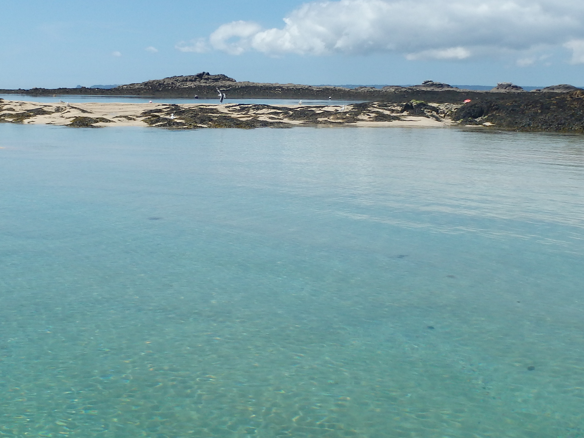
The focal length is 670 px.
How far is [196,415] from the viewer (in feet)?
17.2

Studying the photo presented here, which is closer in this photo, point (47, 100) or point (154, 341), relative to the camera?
point (154, 341)

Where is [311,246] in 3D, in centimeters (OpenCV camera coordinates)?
(28, 40, 1052)

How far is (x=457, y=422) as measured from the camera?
534 centimetres

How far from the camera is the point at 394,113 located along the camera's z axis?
44925 mm

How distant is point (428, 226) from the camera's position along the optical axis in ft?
40.0

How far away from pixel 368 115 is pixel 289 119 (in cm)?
560

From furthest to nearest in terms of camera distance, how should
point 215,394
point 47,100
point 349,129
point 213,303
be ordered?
point 47,100, point 349,129, point 213,303, point 215,394

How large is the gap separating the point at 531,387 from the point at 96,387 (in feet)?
11.8

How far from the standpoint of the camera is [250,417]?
5.27 meters

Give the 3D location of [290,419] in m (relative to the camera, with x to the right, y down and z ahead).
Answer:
(-0.03, 1.48, 5.27)

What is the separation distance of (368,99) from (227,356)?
222ft

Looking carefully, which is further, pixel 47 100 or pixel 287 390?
pixel 47 100

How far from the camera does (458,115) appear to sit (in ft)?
146

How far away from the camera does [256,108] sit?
4379cm

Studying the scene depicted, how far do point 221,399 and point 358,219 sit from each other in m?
7.49

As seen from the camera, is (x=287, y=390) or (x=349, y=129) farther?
(x=349, y=129)

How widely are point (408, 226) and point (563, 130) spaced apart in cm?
2839

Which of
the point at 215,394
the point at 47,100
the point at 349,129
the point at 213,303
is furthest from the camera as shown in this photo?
the point at 47,100

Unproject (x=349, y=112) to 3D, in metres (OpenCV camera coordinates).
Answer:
(3.75, -7.10, 44.13)

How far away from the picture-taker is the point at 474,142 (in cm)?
3014

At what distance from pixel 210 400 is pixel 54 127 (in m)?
32.3

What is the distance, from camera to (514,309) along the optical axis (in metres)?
7.93
